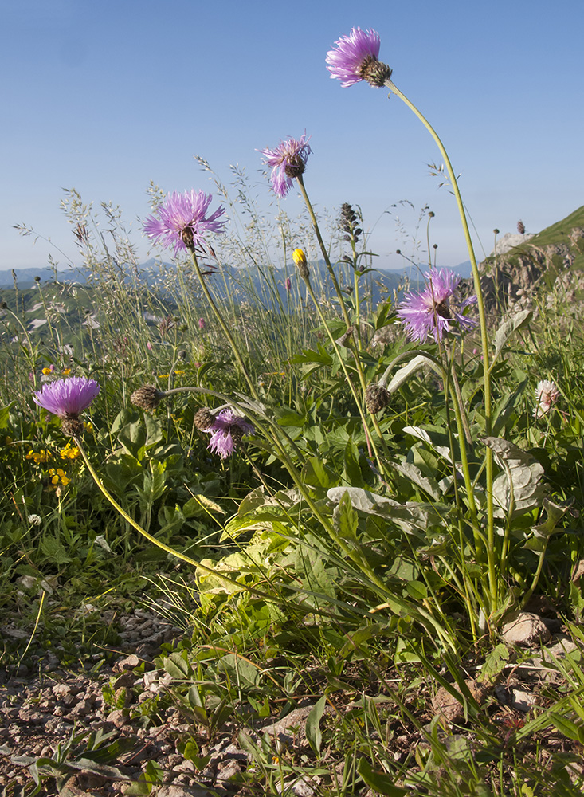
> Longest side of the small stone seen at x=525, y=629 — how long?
0.038 m.
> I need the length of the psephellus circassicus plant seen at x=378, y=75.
0.464 m.
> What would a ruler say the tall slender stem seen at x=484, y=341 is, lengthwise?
0.396 m.
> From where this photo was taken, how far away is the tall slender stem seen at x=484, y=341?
0.506 m.
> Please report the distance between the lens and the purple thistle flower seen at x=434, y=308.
0.570 m.
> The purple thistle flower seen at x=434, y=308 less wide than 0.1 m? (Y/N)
Y.
